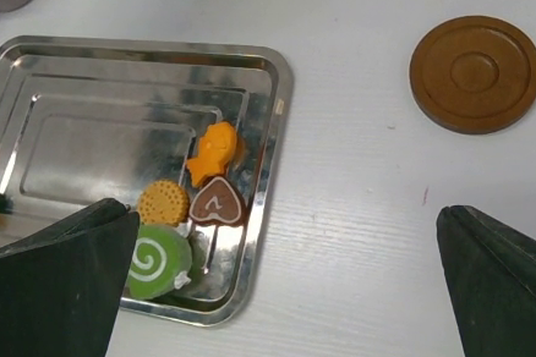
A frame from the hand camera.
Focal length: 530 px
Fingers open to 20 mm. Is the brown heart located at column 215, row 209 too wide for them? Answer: yes
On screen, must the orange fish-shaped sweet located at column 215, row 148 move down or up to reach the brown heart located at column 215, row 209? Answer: down
